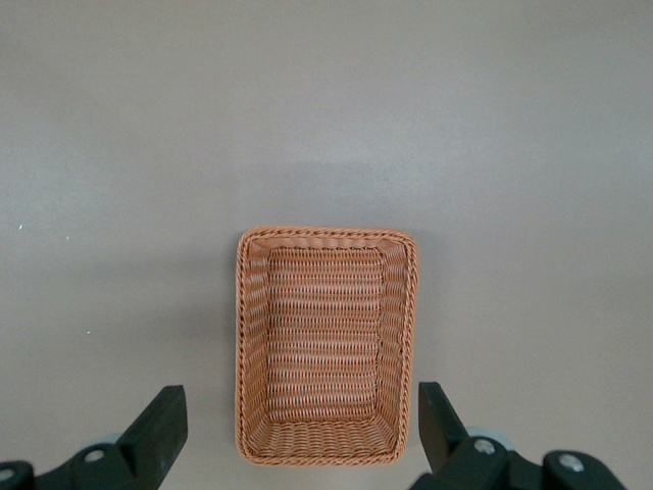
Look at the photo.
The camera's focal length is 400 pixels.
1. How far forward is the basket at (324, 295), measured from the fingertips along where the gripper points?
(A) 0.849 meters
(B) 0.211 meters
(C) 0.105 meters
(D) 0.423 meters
(D)
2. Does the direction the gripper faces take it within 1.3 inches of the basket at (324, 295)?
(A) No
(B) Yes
(A)
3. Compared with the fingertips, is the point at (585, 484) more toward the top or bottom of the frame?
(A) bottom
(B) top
(A)
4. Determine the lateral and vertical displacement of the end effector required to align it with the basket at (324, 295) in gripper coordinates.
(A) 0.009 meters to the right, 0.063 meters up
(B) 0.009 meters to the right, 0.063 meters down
(B)
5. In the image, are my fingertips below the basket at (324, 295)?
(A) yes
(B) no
(A)
